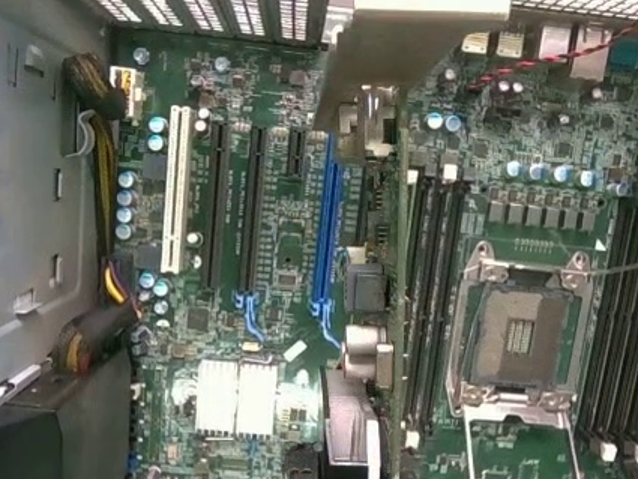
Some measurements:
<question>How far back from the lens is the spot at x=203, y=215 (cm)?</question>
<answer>32.3 cm.</answer>
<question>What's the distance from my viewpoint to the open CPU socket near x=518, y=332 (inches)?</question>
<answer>13.2 in.</answer>
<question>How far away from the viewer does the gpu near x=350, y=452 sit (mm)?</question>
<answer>117 mm.</answer>
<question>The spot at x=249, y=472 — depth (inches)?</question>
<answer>13.3 in.</answer>
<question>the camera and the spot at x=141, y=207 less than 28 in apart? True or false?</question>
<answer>True.</answer>
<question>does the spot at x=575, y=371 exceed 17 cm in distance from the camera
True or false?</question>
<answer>True.</answer>
